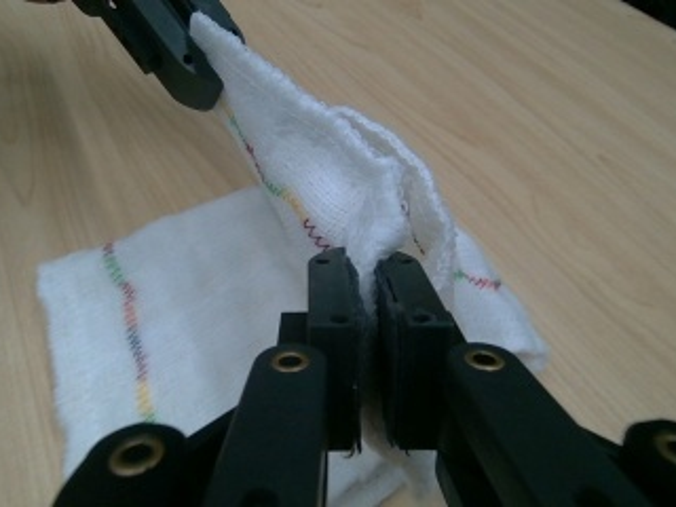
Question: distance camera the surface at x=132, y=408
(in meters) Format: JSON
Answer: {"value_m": 0.163}

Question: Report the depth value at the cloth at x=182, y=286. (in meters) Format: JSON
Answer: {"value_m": 0.195}

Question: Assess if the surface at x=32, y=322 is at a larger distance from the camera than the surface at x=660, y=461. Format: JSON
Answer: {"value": true}

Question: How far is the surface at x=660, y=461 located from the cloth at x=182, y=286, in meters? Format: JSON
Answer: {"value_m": 0.176}

